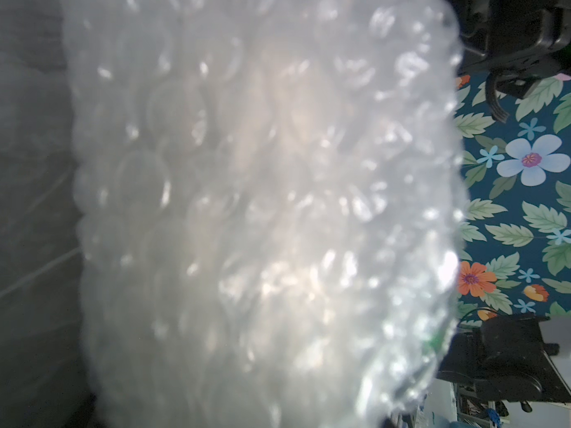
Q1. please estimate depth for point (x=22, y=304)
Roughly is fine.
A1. 0.06m

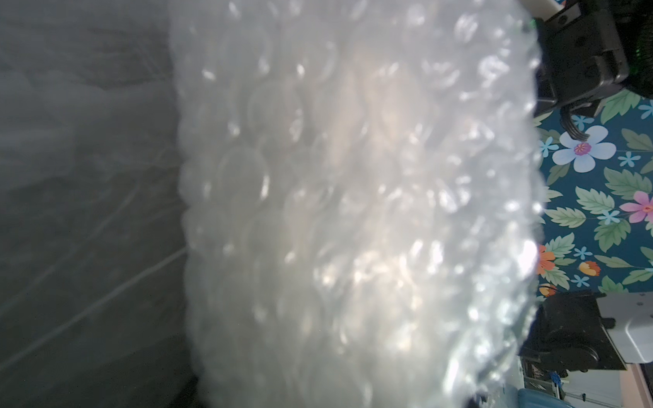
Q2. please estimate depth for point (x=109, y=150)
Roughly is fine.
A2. 0.07m

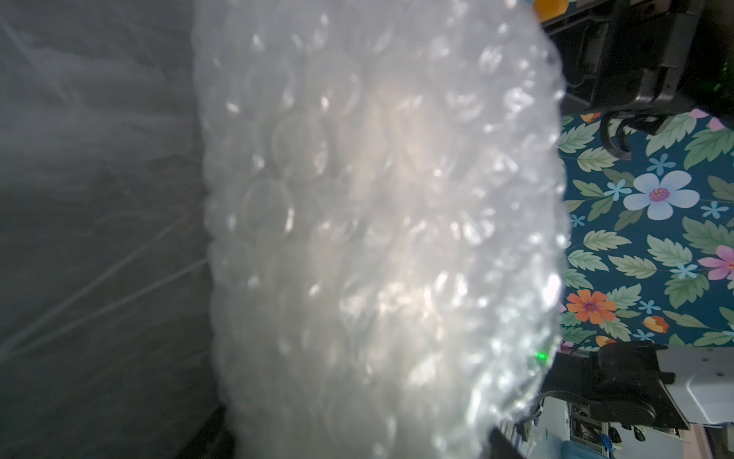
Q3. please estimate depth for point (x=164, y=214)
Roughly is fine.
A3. 0.07m

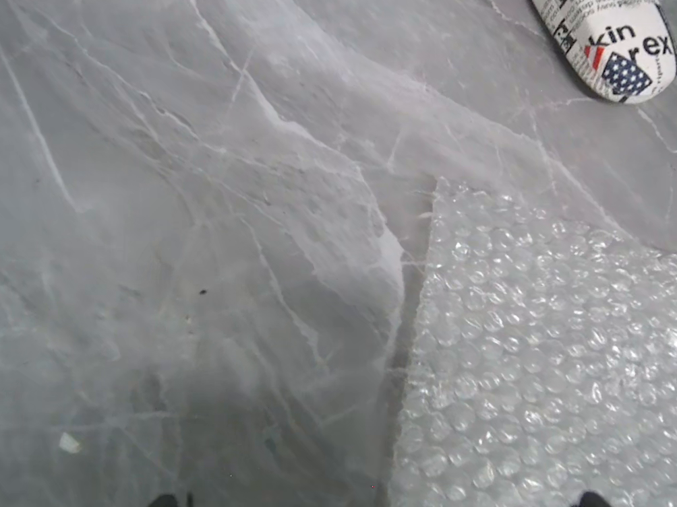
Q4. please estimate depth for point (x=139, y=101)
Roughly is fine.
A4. 0.17m

